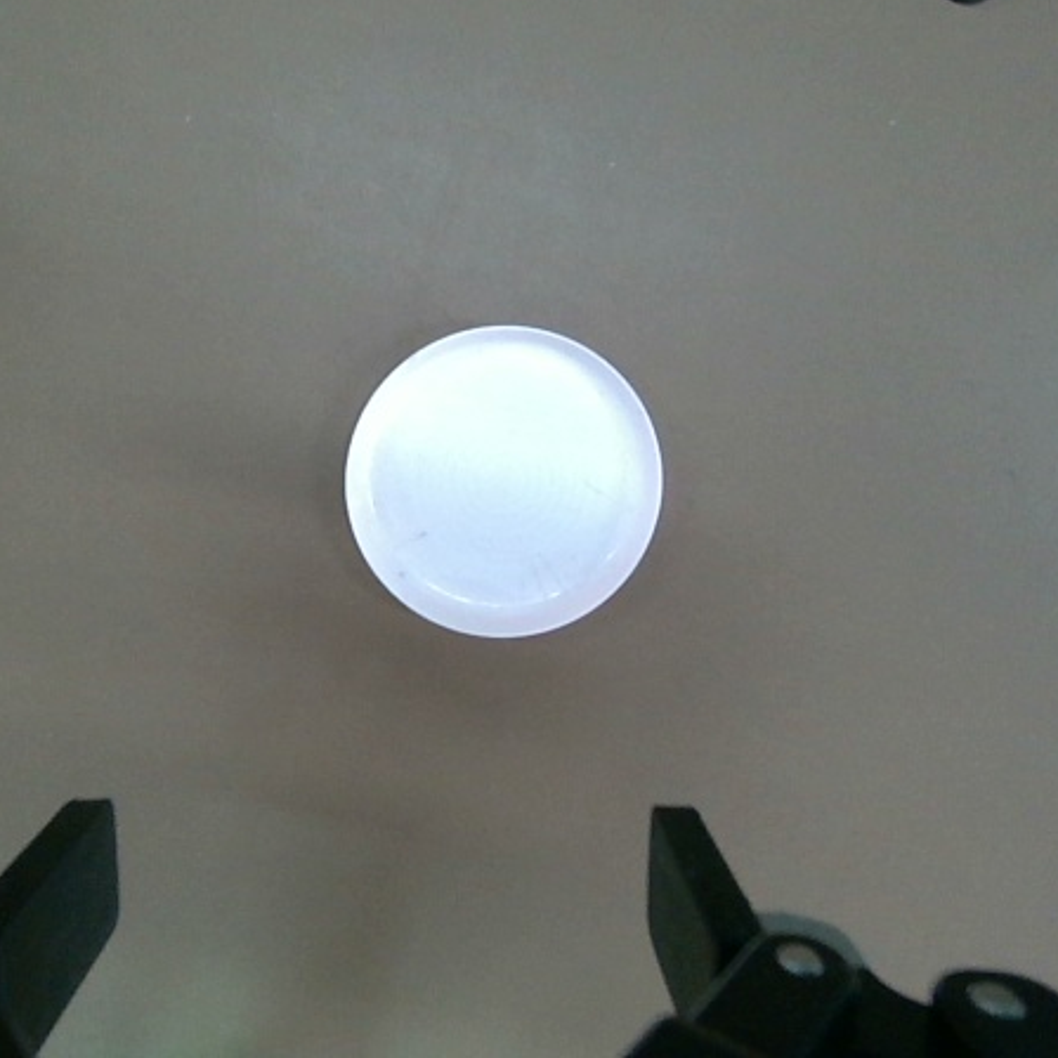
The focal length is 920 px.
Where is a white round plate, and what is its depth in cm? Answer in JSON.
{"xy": [506, 456], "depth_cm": 54.4}
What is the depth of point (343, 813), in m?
0.592
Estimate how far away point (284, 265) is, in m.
0.528
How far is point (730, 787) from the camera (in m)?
0.587
